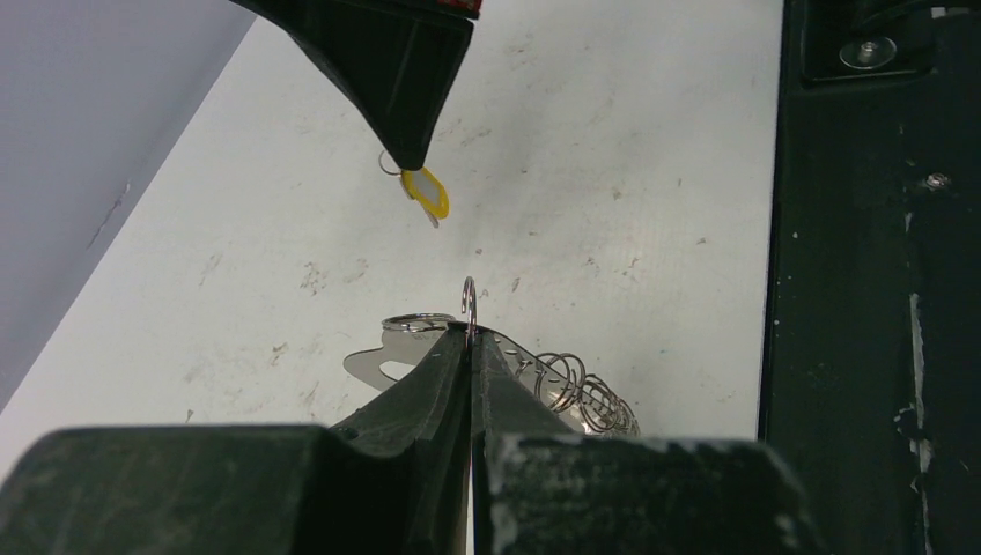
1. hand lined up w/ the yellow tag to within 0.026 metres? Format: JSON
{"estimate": false}
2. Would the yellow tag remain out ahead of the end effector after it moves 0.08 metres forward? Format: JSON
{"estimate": true}
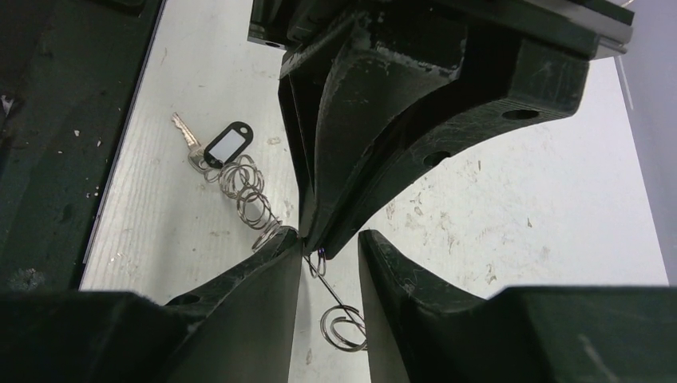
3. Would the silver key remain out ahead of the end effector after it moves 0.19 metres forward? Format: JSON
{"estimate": false}
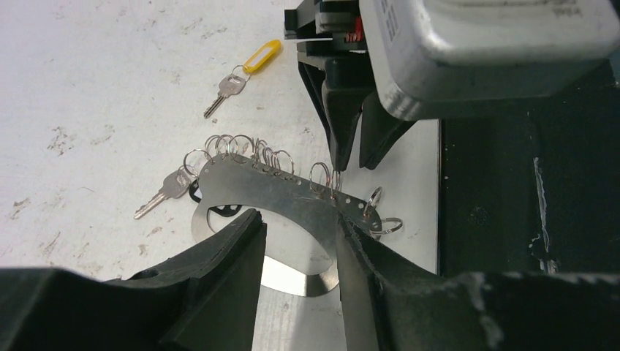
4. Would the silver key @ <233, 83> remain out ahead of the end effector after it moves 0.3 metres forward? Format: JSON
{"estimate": false}
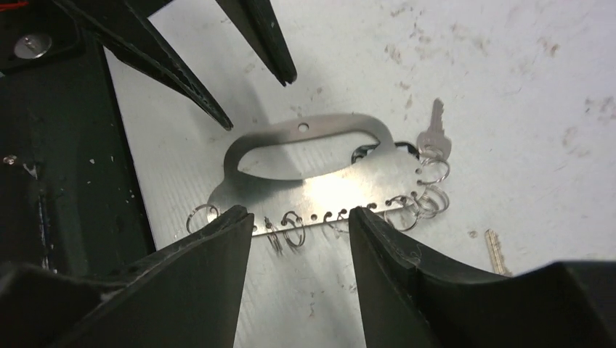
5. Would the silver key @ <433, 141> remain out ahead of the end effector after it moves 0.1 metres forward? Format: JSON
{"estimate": false}
